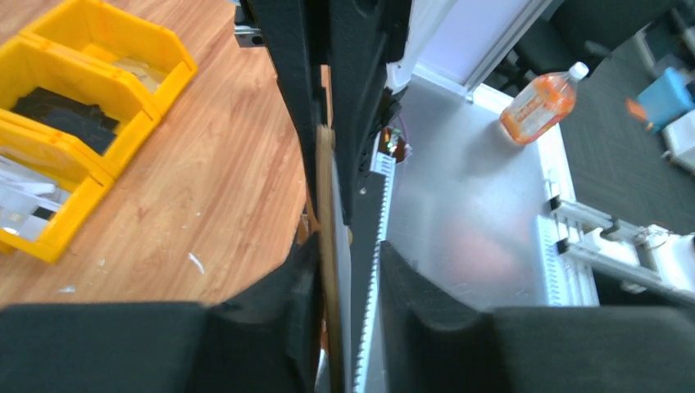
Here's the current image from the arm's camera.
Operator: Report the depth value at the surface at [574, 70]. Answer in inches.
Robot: I'd say 28.1 in.
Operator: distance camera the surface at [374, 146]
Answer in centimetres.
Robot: Around 67.3 cm.
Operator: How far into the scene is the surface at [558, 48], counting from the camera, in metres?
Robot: 2.176 m or so.
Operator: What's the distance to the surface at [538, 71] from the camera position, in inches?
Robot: 81.1 in.
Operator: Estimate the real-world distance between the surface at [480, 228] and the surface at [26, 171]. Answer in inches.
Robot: I get 27.4 in.
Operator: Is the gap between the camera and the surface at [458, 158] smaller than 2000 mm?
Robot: yes
